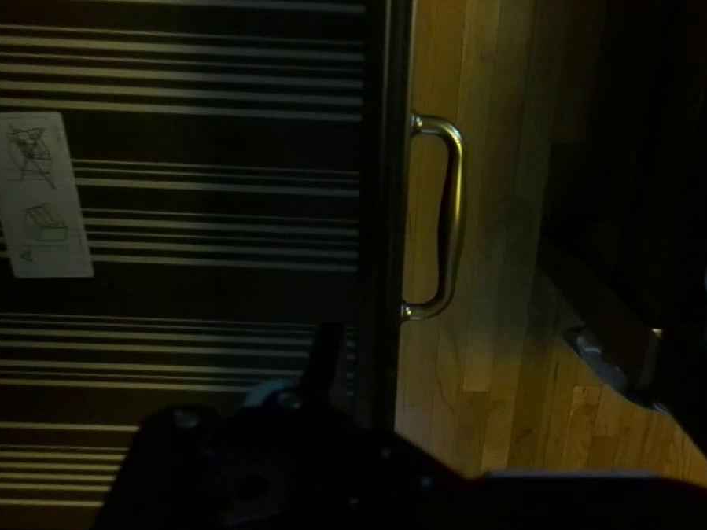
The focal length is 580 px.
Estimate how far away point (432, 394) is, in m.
1.32
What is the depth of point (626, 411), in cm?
132.4
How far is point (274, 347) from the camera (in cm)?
37.1
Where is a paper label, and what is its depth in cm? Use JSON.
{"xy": [23, 136], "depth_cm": 32.3}
